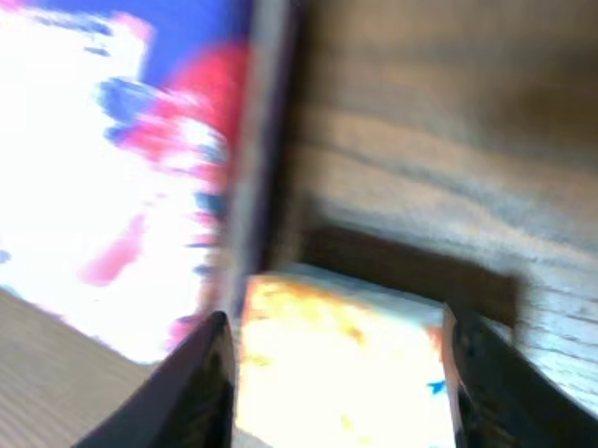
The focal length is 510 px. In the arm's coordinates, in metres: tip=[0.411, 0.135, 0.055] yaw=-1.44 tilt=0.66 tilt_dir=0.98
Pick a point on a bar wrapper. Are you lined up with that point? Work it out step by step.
Bar wrapper: at (81, 52)
Going straight down, the gripper lands at: (436, 276)
Offset right in the picture ≈ -0.079 m
Offset up in the picture ≈ 0.064 m
Picture right, in the arm's axes = (cos(yaw), sin(yaw)) = (cos(-1.44), sin(-1.44)) = (0.130, -0.991)
Picture up, in the arm's axes = (-sin(yaw), cos(yaw)) = (0.991, 0.130)
Move = offset right * picture right + offset up * picture up = -0.079 * (0.130, -0.991) + 0.064 * (0.991, 0.130) = (0.053, 0.087) m
Goal = tip + move = (0.411, 0.135) + (0.053, 0.087) = (0.464, 0.222) m
Distance to move = sqrt(0.053^2 + 0.087^2) = 0.102 m
Lined up (within 0.02 m)? 0.102 >= 0.02, so no
